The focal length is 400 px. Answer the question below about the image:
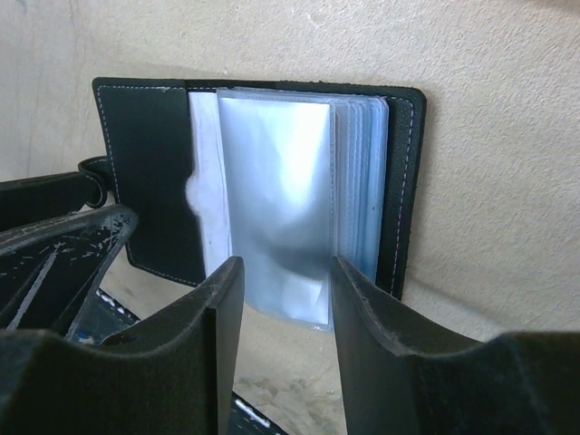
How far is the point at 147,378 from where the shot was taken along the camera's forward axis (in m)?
0.05

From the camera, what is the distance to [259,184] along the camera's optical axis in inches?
6.08

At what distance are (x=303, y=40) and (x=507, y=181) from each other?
0.09 meters

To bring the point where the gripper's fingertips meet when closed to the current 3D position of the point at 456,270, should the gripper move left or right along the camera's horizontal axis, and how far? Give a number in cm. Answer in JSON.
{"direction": "right", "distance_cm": 6.2}

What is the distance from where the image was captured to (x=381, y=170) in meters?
0.14

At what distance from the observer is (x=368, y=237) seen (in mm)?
147

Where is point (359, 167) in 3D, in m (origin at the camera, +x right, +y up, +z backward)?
(0.024, 0.017, -0.135)

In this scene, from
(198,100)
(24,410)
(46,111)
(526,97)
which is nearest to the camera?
(24,410)

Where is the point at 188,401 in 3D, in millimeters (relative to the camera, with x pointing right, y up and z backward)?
(-18, -33, -69)

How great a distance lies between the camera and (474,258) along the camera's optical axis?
138 mm

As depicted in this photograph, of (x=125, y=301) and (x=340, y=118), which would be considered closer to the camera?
(x=340, y=118)

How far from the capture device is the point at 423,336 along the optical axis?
0.245ft

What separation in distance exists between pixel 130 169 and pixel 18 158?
141 millimetres

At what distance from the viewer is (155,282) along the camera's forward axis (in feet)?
0.81

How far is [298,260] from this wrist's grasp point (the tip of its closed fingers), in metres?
0.01

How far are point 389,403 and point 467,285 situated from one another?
0.308 feet

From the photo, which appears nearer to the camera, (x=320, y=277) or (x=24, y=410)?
(x=24, y=410)

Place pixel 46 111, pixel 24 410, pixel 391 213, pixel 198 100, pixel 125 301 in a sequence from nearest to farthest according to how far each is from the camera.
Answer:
1. pixel 24 410
2. pixel 391 213
3. pixel 198 100
4. pixel 46 111
5. pixel 125 301

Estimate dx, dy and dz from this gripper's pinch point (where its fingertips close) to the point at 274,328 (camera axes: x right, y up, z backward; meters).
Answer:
(-0.007, -0.040, -0.056)

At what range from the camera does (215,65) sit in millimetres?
167

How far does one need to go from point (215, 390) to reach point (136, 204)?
14.5 cm

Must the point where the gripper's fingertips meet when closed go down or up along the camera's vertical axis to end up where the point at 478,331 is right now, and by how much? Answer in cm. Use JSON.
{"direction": "down", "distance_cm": 2.5}

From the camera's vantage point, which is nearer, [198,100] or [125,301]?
[198,100]

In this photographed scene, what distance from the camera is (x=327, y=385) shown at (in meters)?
0.20

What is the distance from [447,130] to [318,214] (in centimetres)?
5.2

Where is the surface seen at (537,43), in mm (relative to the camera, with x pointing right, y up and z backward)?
(69, 48, -109)

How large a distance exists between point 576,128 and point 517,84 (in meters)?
0.02
